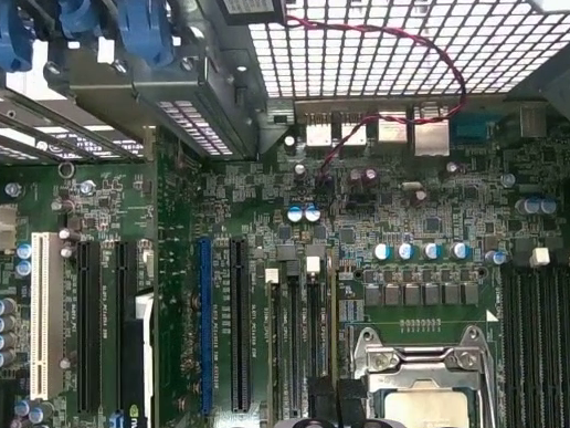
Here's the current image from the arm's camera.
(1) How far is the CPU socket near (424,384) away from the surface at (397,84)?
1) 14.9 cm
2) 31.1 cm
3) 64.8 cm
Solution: 1)
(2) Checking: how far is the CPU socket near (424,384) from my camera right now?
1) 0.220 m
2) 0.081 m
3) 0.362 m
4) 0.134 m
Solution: 1)
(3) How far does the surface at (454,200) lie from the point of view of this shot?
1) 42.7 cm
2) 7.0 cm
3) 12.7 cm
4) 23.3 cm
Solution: 4)
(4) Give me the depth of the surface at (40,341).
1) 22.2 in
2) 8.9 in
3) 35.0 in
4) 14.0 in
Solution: 2)
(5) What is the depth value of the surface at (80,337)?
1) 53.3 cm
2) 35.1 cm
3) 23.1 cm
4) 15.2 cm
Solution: 3)
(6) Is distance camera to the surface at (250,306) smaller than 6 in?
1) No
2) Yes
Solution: 1)
